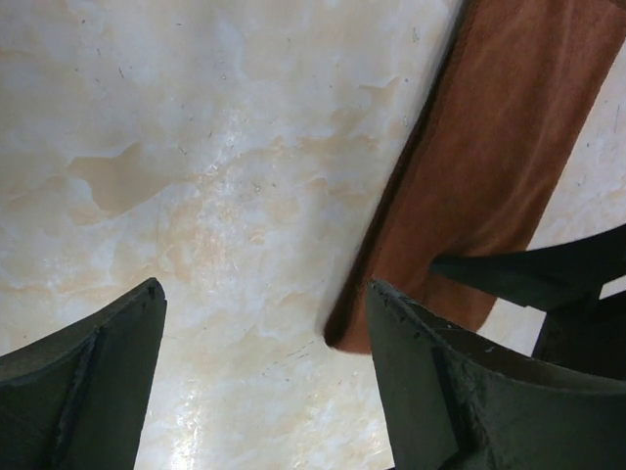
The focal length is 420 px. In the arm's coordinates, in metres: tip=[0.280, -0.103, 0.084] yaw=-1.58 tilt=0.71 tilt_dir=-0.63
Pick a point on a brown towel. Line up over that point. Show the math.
Brown towel: at (535, 49)
Where the gripper would land: (198, 233)
Offset right in the picture: about 0.226 m
Offset up in the picture: about 0.097 m
Picture right, in the arm's axes = (cos(yaw), sin(yaw)) = (cos(-1.58), sin(-1.58)) = (-0.009, -1.000)
Picture up, in the arm's axes = (-sin(yaw), cos(yaw)) = (1.000, -0.009)
Move = offset right * picture right + offset up * picture up = 0.226 * (-0.009, -1.000) + 0.097 * (1.000, -0.009) = (0.095, -0.227) m
New position = tip + move = (0.280, -0.103) + (0.095, -0.227) = (0.375, -0.330) m
Distance to move = sqrt(0.095^2 + (-0.227)^2) = 0.246 m
Already lined up (within 0.02 m)? 0.246 >= 0.02, so no
